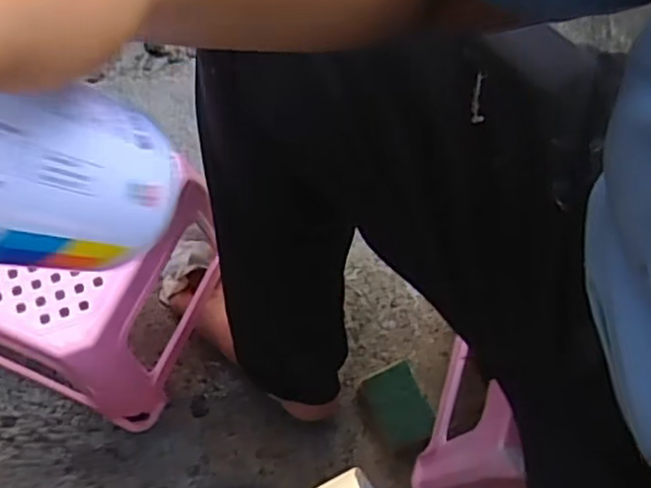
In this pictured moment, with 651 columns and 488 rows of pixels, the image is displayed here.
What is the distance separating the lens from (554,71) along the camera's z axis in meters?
0.48

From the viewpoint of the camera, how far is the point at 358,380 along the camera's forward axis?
0.89m

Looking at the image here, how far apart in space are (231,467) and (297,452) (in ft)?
0.28

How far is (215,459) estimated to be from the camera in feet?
2.79

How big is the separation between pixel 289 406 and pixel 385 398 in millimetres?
123

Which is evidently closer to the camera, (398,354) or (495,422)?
(495,422)

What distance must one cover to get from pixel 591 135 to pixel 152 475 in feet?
2.12

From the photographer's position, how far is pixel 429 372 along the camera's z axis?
2.944 feet

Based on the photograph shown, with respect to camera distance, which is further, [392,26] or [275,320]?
[275,320]

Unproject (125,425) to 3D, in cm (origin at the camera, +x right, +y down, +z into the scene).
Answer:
(-24.6, 22.4, 83.5)

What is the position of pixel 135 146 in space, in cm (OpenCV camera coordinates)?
(-6.3, -3.2, 22.4)

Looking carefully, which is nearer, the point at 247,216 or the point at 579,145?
the point at 579,145

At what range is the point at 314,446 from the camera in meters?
0.86

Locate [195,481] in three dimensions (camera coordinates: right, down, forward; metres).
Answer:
(-0.161, 0.294, 0.837)

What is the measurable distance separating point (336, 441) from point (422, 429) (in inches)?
4.36

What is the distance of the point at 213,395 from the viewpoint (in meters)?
0.87

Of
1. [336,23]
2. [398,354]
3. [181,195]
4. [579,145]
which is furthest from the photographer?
[398,354]

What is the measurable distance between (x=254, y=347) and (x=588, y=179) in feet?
1.58

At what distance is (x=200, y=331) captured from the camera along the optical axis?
880mm

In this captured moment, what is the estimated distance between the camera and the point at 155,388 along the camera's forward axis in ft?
2.71

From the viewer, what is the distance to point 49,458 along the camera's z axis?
0.82 meters

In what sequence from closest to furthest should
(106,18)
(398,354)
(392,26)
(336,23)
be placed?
(106,18)
(336,23)
(392,26)
(398,354)

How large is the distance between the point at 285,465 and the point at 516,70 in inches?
22.67
